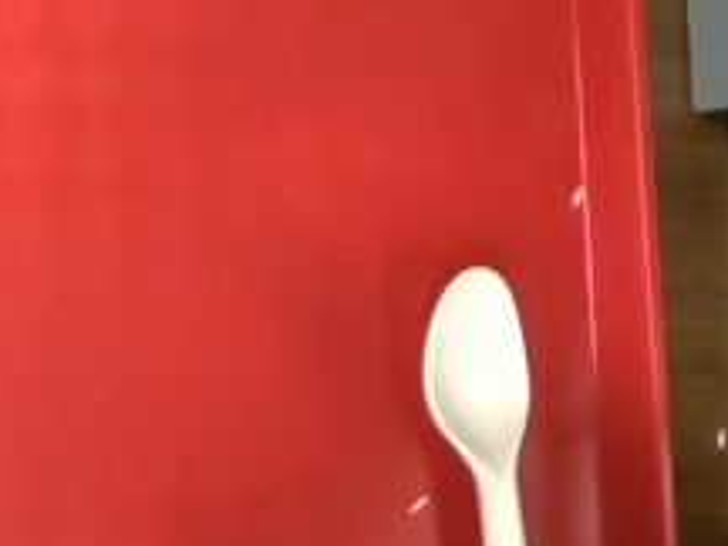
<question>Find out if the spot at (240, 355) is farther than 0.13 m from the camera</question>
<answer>yes</answer>
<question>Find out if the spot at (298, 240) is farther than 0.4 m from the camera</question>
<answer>no</answer>
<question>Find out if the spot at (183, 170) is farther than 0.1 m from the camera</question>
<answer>yes</answer>
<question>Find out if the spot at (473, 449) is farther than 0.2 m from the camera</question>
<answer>yes</answer>
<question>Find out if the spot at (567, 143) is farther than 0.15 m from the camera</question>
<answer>yes</answer>
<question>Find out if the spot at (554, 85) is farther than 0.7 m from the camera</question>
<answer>no</answer>
